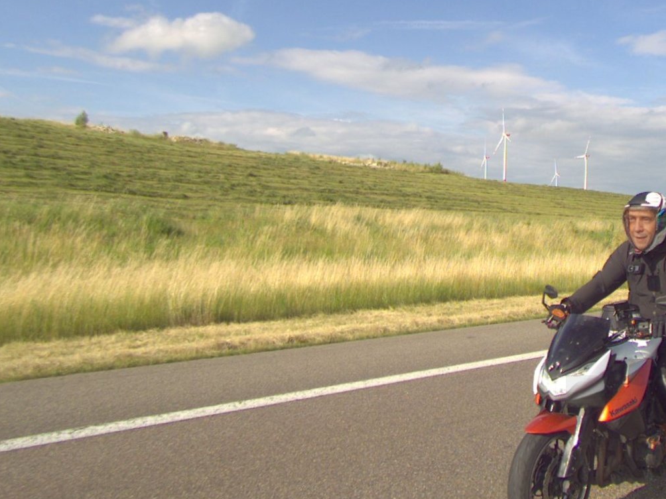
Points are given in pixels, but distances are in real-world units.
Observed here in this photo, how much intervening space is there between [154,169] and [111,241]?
83.8 feet

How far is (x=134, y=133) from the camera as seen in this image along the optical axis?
8210cm

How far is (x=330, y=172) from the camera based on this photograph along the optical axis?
213ft

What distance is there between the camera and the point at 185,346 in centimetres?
984

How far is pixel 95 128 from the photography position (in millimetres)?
79060

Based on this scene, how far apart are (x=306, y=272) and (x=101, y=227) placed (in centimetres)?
1350

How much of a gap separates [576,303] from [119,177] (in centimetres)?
3995

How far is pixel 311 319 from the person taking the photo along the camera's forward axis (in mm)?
12692

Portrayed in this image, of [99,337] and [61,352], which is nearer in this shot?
[61,352]

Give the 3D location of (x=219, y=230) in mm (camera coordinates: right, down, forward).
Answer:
(-4751, -811, 29087)

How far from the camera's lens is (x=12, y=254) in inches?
795

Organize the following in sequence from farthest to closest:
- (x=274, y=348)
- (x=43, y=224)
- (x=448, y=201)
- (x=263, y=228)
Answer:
(x=448, y=201) > (x=263, y=228) > (x=43, y=224) > (x=274, y=348)

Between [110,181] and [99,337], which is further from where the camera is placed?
[110,181]

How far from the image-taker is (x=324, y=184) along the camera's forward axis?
53878 mm

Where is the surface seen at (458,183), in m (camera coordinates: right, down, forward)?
(14.35, -7.31, 74.20)

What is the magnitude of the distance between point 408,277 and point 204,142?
6978 cm

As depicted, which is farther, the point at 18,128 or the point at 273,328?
the point at 18,128

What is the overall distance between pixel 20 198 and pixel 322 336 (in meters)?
25.1

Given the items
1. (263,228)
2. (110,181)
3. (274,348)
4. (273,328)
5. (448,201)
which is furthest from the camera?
(448,201)

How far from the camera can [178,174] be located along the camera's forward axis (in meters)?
47.3

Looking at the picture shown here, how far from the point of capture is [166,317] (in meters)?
12.2

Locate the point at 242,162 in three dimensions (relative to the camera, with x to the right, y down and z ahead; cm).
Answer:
(-823, -779, 6294)

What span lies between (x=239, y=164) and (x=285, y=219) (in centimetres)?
2908
